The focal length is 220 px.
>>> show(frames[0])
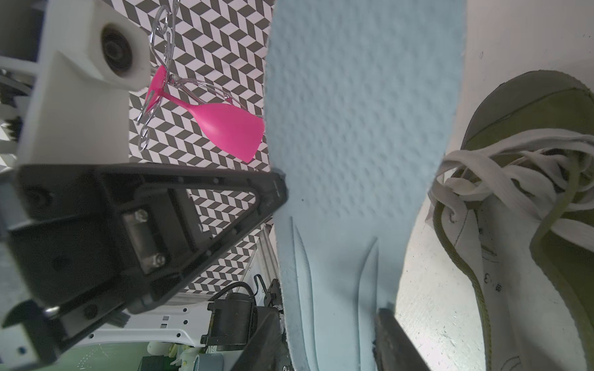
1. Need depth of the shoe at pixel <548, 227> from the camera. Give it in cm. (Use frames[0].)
Around 11.1cm
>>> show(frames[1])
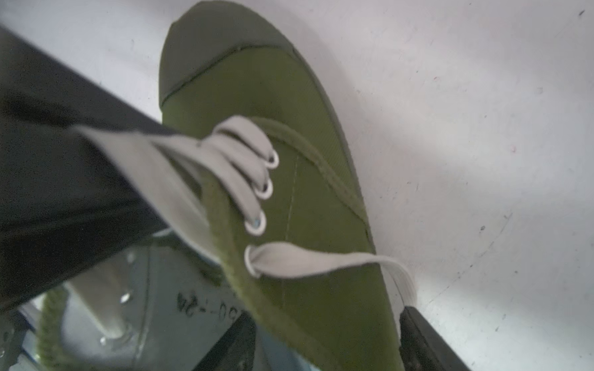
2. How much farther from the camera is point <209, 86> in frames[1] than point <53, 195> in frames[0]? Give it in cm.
2.5cm
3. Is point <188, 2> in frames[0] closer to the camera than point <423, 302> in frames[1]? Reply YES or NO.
NO
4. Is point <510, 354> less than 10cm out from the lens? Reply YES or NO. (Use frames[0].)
NO
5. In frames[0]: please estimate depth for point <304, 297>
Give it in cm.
Around 12.2cm
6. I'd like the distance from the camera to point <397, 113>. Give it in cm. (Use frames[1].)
Around 13.5cm
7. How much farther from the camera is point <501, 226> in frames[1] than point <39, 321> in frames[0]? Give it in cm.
4.4cm
